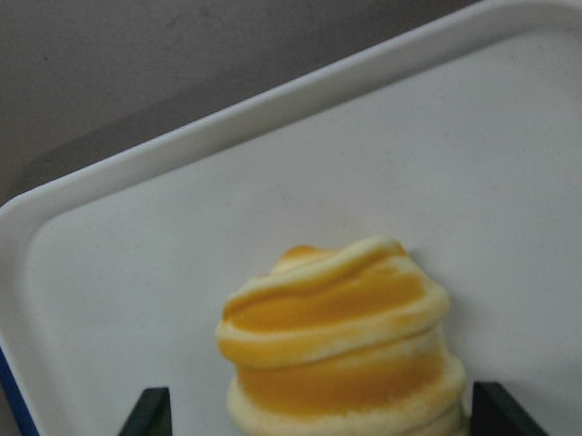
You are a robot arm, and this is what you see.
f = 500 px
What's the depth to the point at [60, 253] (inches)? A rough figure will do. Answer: ~7 in
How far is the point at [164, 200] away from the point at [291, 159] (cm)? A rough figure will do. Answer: ~5 cm
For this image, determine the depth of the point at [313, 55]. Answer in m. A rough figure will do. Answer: ~0.15 m
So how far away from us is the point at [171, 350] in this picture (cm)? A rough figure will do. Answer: ~18 cm
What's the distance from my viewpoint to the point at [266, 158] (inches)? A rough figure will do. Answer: ~6 in
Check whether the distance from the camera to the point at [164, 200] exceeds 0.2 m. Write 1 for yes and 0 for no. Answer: 0
